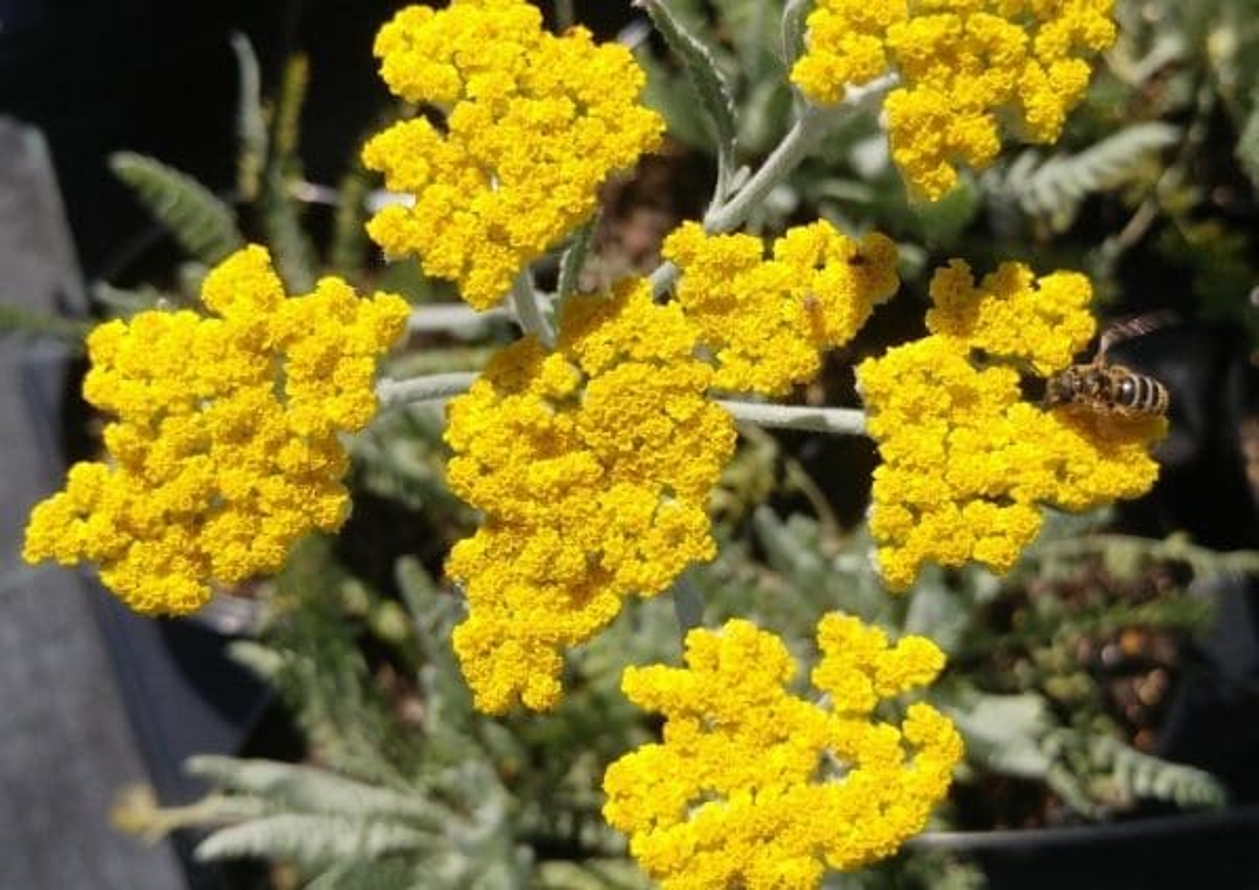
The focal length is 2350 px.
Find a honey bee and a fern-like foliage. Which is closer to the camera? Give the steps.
Honey bee: at (1113, 378), depth ≈ 24.2 cm
Fern-like foliage: at (1077, 173), depth ≈ 30.9 cm
Compare the depths: 24.2 < 30.9
Answer: honey bee
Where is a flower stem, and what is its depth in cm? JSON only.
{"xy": [777, 166], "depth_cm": 24.5}
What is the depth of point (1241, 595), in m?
0.330
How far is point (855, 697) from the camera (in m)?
0.238
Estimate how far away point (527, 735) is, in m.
0.315
